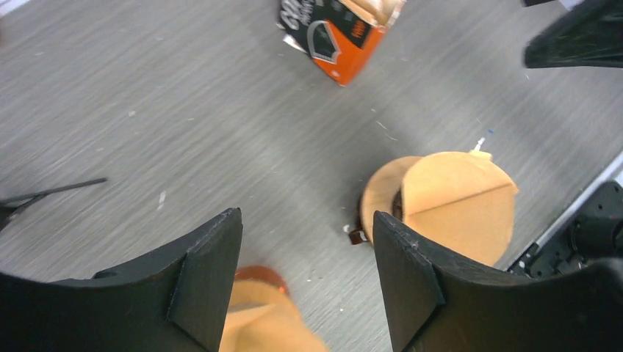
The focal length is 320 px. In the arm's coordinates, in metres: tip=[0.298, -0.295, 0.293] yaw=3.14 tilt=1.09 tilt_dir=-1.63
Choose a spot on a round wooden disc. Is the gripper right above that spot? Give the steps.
Round wooden disc: pixel (383, 185)
Spot straight below the gripper: (287, 235)
Error right in the image: about 0.099 m
Error up in the image: about 0.050 m
Image right, in the arm's axes = (cos(yaw), sin(yaw)) = (cos(3.14), sin(3.14)) = (-1.000, 0.002)
Image up, in the arm's axes = (-sin(yaw), cos(yaw)) = (-0.002, -1.000)
Move = error right * image right + error up * image up = 0.099 * (-1.000, 0.002) + 0.050 * (-0.002, -1.000) = (-0.099, -0.050) m
Target = tip + move = (0.298, -0.295) + (-0.099, -0.050) = (0.199, -0.345) m
Length of the move = sqrt((-0.099)^2 + (-0.050)^2) = 0.111 m
Lined up (within 0.02 m)? 0.111 >= 0.02, so no
